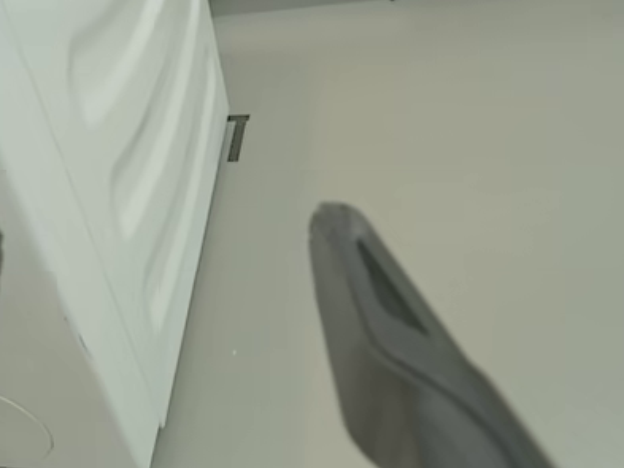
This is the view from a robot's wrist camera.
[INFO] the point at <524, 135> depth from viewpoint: 87.0 cm
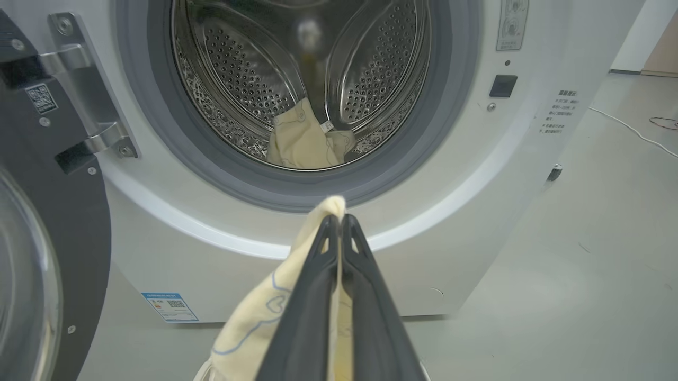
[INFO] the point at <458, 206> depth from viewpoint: 34.1 cm
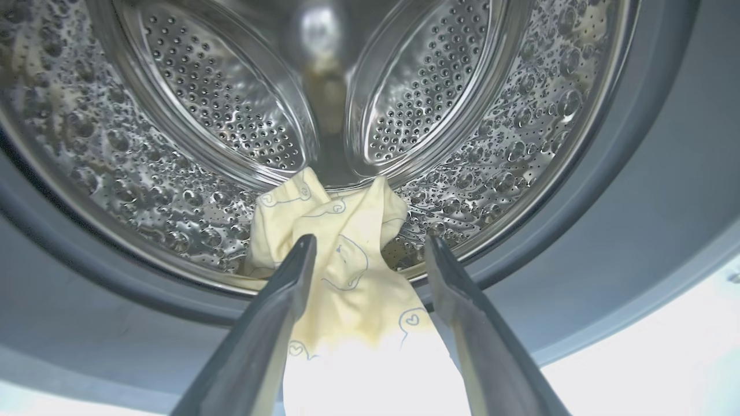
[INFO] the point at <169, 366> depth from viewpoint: 17.0 cm
